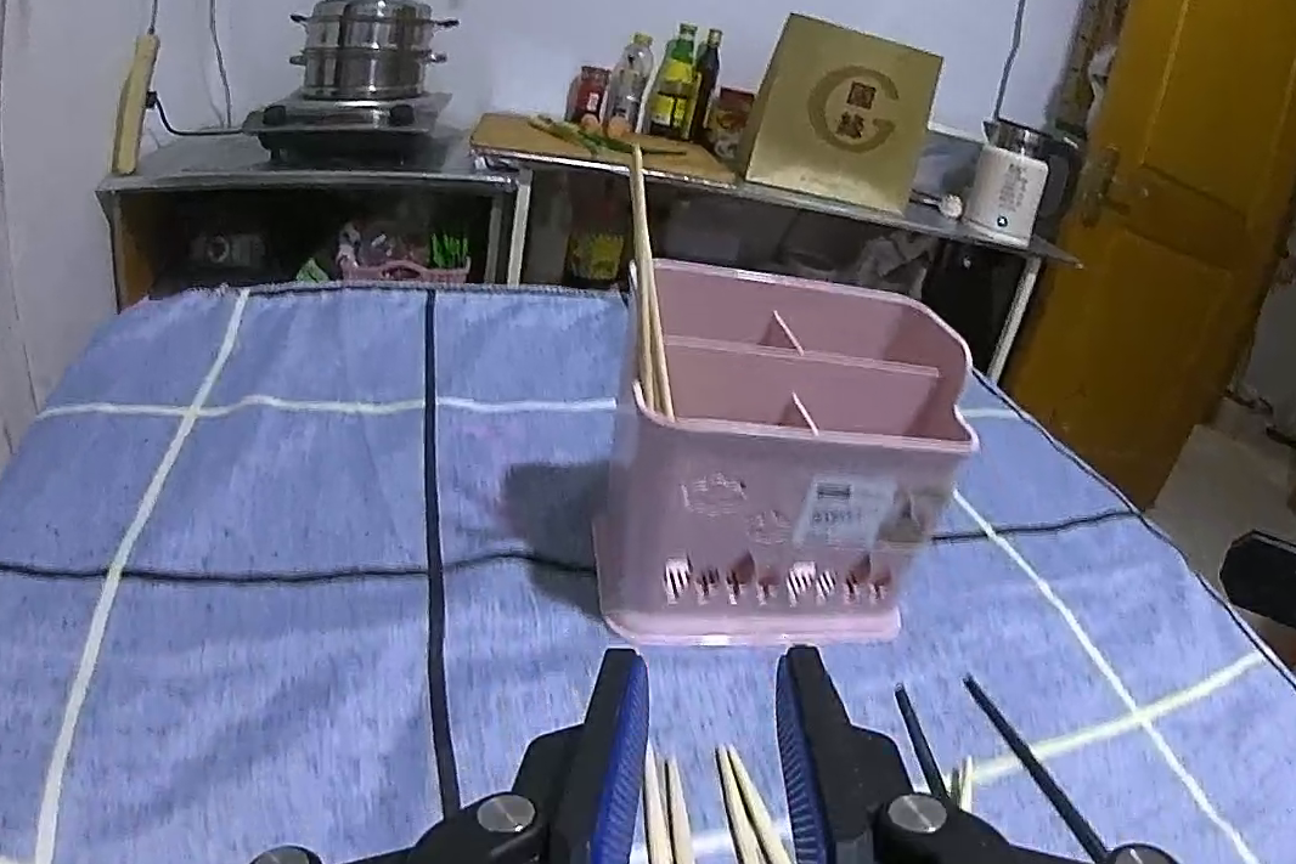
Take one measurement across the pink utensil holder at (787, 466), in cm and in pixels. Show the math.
True size ≈ 17.4 cm
Edges: (761, 646), (813, 281)
Apparent size = √((813 - 761)² + (646 - 281)²) = 369 px
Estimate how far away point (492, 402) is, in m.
0.459
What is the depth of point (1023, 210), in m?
1.306
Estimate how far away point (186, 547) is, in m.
0.291
